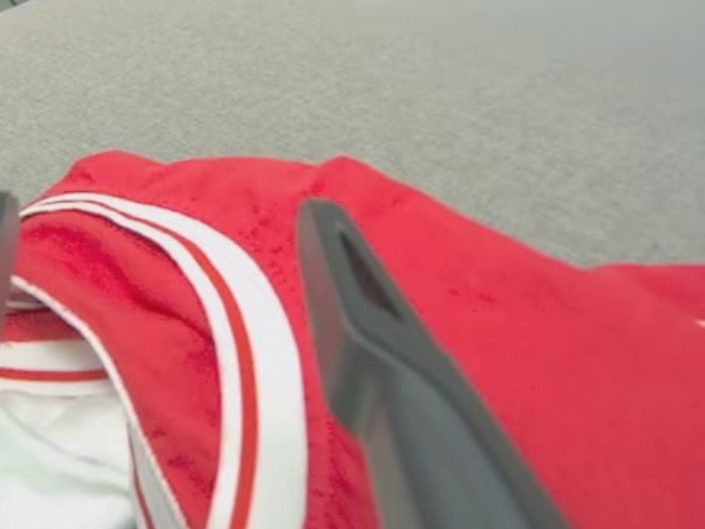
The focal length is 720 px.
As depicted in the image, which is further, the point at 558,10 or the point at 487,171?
the point at 558,10

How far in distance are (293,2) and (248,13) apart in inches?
1.56

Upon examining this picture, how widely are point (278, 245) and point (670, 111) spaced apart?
23.2cm

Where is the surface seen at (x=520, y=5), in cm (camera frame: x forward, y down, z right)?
(67.8, -23.7, 14.9)

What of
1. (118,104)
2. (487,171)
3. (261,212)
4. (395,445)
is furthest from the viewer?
(118,104)

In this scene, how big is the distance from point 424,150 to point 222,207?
0.132 m

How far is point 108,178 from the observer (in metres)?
0.210

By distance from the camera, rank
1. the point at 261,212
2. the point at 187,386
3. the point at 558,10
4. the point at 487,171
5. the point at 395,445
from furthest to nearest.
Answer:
1. the point at 558,10
2. the point at 487,171
3. the point at 261,212
4. the point at 187,386
5. the point at 395,445

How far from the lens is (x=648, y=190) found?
293 millimetres

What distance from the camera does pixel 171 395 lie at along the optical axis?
0.159m

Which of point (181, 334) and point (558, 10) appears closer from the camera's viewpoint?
point (181, 334)

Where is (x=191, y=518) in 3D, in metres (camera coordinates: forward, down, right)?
(0.148, 0.052, -0.033)

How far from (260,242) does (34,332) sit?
0.078 meters

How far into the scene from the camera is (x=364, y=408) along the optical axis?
8.7 centimetres

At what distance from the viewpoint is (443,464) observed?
0.075 metres

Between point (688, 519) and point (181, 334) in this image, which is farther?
point (181, 334)

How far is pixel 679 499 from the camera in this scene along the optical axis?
5.59 inches

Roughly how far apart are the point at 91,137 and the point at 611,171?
218mm

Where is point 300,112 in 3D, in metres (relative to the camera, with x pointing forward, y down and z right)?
(0.331, -0.071, -0.024)

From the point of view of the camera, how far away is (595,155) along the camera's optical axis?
12.27 inches

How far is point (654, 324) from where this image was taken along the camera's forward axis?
0.169 m

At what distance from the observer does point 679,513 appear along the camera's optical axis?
0.140 metres

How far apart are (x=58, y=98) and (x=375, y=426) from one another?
1.048ft
